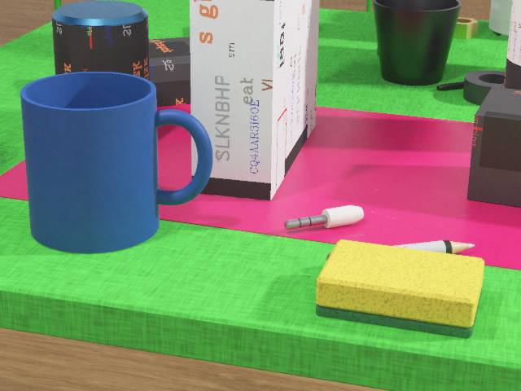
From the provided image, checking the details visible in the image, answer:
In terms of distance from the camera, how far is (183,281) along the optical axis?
2.132 ft

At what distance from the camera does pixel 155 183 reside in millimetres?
700

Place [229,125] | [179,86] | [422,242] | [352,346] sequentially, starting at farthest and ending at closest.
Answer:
[179,86] → [229,125] → [422,242] → [352,346]

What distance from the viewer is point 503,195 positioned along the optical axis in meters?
0.761

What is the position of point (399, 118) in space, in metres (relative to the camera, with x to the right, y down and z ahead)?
(0.122, -0.068, 0.945)

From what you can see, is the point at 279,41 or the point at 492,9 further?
the point at 492,9

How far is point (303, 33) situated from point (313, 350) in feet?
1.018

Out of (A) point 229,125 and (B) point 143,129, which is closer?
(B) point 143,129

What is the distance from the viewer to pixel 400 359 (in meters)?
0.583

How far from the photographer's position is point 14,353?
197.9cm

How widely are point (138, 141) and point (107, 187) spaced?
1.38 inches

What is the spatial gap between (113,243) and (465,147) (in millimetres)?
331

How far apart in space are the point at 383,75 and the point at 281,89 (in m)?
0.318

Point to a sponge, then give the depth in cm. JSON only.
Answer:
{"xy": [400, 287], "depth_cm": 59.3}

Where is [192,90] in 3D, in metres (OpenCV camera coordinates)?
(-0.047, -0.073, 0.747)

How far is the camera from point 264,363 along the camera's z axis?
608 millimetres

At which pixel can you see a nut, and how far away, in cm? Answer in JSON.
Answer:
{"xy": [466, 28], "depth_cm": 121.2}

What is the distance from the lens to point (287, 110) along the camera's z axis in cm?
79.4

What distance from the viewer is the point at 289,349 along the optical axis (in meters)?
0.600
